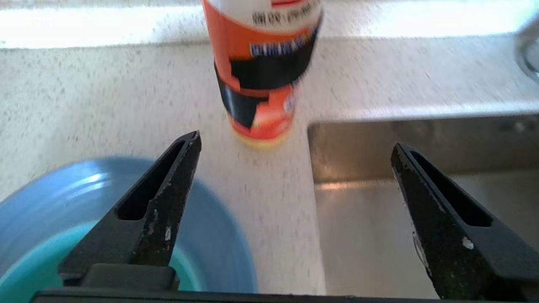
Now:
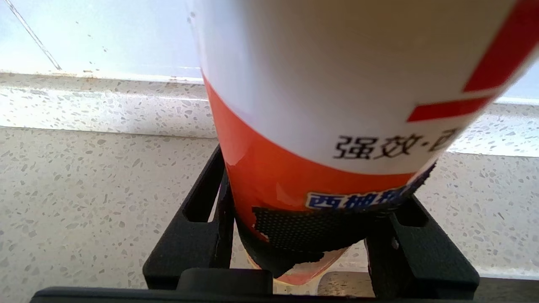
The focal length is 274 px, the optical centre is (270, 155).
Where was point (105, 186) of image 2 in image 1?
[152, 81]
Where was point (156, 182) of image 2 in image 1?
[188, 75]
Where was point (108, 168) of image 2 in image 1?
[150, 69]
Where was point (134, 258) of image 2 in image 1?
[186, 122]
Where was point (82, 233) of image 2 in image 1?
[146, 111]
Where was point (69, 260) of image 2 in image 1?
[143, 127]
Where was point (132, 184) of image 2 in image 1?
[171, 78]
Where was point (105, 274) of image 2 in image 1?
[170, 133]
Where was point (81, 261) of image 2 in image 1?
[151, 127]
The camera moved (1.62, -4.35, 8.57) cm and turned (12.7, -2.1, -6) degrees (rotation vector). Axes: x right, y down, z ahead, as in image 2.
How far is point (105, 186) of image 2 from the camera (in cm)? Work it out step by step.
Same point in image 1: (152, 81)
Lens distortion: small
Corrected for the turn = (152, 81) rotated by (-12.7, 2.1, 6) degrees = (173, 133)
Disparity in x = 173 − 105 = 68 px
Pixels from centre = 173 − 270 = -97 px
Depth = (focal length × move right − pixels from centre × move ahead) / disparity = (274 × 1.62 − (-97) × 8.57) / 68 = (443.88 − (-831.29)) / 68 = 1275.17 / 68 = 18.8 cm
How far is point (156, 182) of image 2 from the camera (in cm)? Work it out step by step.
Same point in image 1: (188, 75)
Lens distortion: small
Corrected for the turn = (188, 75) rotated by (-12.7, 2.1, 6) degrees = (207, 131)
Disparity in x = 207 − 156 = 51 px
Pixels from centre = 207 − 270 = -63 px
Depth = (focal length × move right − pixels from centre × move ahead) / disparity = (274 × 1.62 − (-63) × 8.57) / 51 = (443.88 − (-539.91)) / 51 = 983.79 / 51 = 19.3 cm
